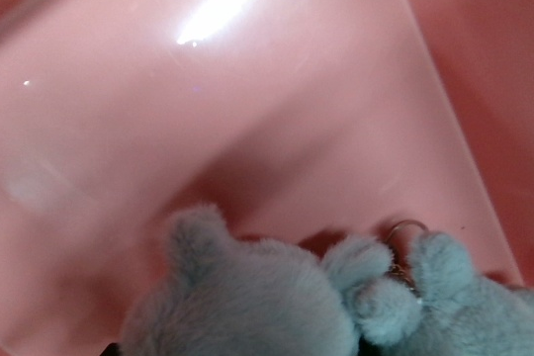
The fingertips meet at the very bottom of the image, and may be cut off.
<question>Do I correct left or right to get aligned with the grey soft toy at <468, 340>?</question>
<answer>right</answer>
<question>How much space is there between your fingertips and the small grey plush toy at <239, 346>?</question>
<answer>5.1 centimeters</answer>
